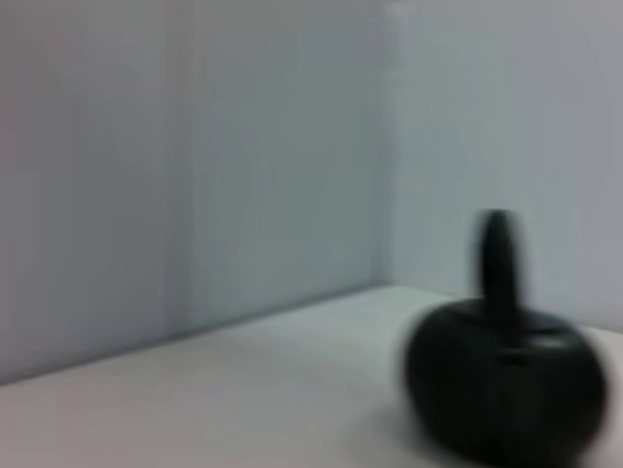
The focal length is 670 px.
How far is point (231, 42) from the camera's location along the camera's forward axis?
63.0cm

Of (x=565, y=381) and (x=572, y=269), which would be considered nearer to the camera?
(x=565, y=381)

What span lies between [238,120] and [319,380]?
10.48 inches

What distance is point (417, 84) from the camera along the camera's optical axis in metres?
0.891

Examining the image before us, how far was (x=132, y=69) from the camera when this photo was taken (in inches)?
21.05

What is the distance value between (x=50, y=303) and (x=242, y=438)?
0.618ft

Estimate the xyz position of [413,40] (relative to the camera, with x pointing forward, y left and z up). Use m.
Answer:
(0.887, -0.133, 0.255)

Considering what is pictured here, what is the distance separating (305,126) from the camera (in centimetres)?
75.5

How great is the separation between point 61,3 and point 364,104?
0.461m

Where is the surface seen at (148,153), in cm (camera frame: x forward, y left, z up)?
(56.2, 13.8, 6.8)

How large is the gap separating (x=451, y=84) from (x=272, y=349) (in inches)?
17.58

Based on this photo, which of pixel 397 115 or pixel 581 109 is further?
pixel 397 115

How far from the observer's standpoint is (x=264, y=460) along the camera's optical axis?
1.317ft

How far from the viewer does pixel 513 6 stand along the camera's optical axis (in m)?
0.820

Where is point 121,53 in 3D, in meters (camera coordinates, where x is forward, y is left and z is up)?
(0.524, 0.149, 0.142)

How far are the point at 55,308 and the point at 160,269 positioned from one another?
0.108 m

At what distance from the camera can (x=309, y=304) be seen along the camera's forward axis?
0.813 m

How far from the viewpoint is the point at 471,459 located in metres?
0.421

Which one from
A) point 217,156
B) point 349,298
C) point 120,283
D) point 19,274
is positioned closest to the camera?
point 19,274

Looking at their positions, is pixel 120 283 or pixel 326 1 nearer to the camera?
pixel 120 283

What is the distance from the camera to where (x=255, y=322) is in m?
0.703

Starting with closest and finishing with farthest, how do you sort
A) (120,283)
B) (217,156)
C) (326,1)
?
(120,283)
(217,156)
(326,1)

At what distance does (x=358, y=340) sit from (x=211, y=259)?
6.52 inches
